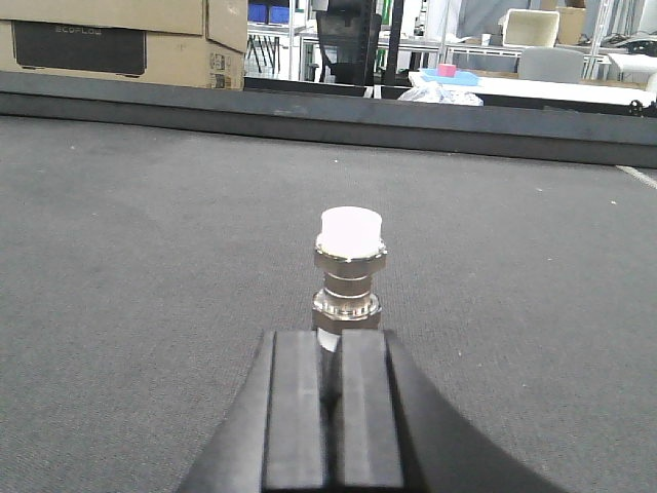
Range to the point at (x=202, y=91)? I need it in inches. 34.7 inches
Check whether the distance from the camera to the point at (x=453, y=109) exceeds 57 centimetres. Yep
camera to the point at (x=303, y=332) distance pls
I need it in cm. 10.8 centimetres
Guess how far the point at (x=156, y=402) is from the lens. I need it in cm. 31.9 centimetres
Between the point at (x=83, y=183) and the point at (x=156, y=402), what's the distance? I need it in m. 0.425 metres
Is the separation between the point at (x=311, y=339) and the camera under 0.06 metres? Nope
